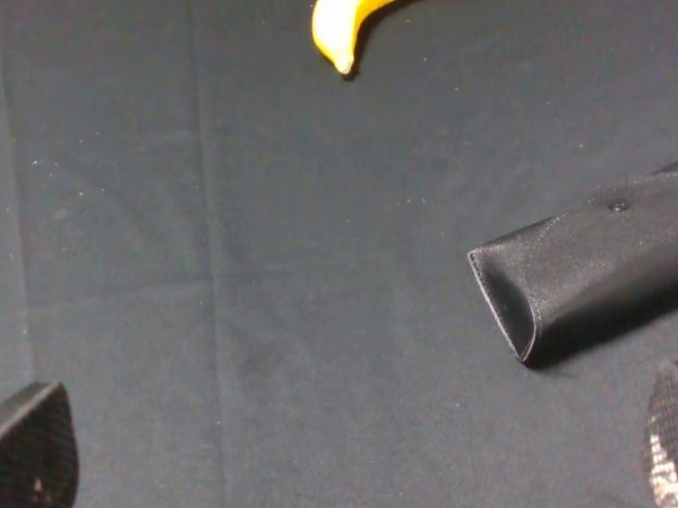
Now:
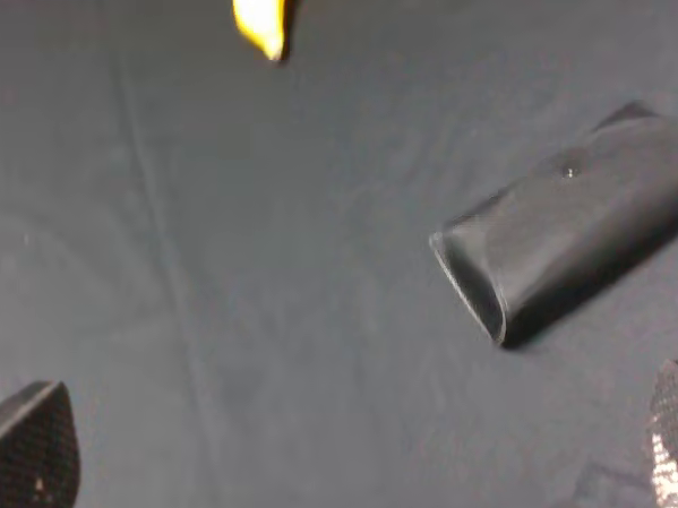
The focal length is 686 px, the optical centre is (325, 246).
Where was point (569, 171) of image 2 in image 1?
[617, 205]
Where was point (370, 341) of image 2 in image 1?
[396, 339]
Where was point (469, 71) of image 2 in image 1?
[526, 111]
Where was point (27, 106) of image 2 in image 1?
[106, 82]
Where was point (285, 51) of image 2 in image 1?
[354, 71]
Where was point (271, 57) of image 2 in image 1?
[340, 70]
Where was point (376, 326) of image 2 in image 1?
[404, 326]
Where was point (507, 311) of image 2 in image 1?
[539, 324]
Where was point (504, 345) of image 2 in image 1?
[529, 364]
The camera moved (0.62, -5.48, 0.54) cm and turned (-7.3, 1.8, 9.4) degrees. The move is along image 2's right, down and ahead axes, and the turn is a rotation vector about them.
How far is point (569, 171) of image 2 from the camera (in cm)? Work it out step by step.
Same point in image 1: (617, 205)
Lens distortion: small
Without the rotation = (617, 205) rotated by (7.3, -1.8, -9.4) degrees = (580, 71)
Disparity in y = 71 − 171 = -100 px
Pixels from centre = 71 − 246 = -175 px
Depth = (focal length × move down − pixels from centre × move ahead) ÷ disparity = (686 × (-5.48) − (-175) × 0.54) ÷ (-100) = (-3759.28 − (-94.5)) ÷ (-100) = -3664.78 ÷ (-100) = 36.6 cm
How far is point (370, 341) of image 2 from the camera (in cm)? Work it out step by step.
Same point in image 1: (396, 339)
Lens distortion: small
Without the rotation = (396, 339) rotated by (7.3, -1.8, -9.4) degrees = (381, 240)
Disparity in y = 240 − 341 = -101 px
Pixels from centre = 240 − 246 = -6 px
Depth = (focal length × move down − pixels from centre × move ahead) ÷ disparity = (686 × (-5.48) − (-6) × 0.54) ÷ (-101) = (-3759.28 − (-3.24)) ÷ (-101) = -3756.04 ÷ (-101) = 37.2 cm
